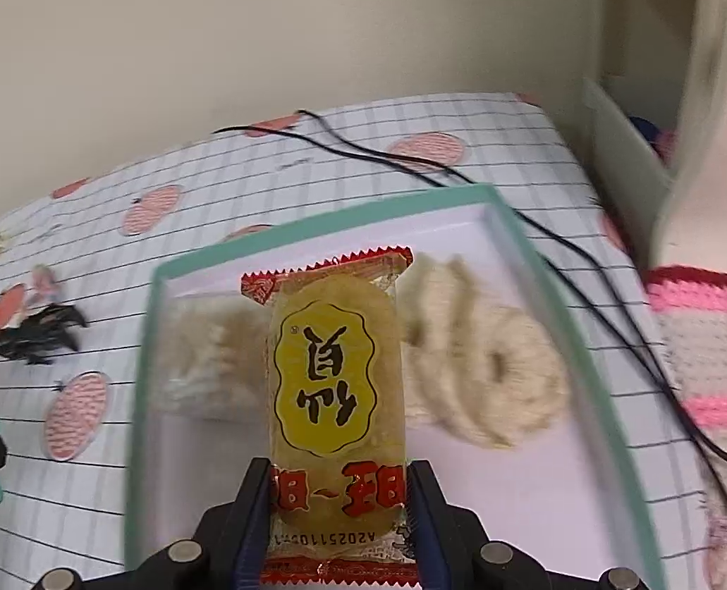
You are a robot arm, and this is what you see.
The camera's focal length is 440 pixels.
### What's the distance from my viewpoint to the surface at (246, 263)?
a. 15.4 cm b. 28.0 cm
b

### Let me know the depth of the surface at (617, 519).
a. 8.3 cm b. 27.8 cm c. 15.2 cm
c

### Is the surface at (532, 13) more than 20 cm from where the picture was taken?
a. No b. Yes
b

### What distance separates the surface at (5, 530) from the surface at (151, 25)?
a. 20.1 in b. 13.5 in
a

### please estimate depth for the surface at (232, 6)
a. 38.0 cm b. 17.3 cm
a

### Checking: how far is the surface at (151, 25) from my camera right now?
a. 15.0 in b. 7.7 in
a

